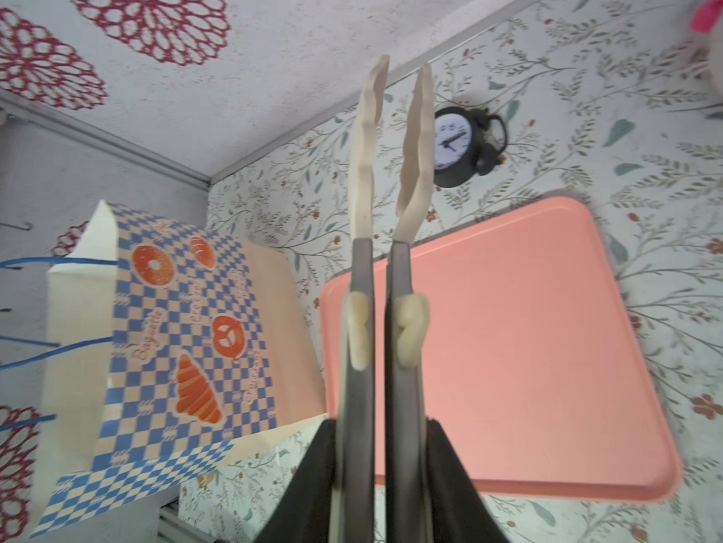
Input: how much behind point (421,441) is point (574,432)
I need it in centimeters.
Output: Point (574,432) sits 20.5 centimetres further back.
Input: How far off is point (588,516) from whoever took this picture (centimeters)?
Output: I'd estimate 26.8 centimetres.
Input: How far does point (628,361) lie from the point of view of this shot (centimeters)?
Output: Around 26.3 centimetres.
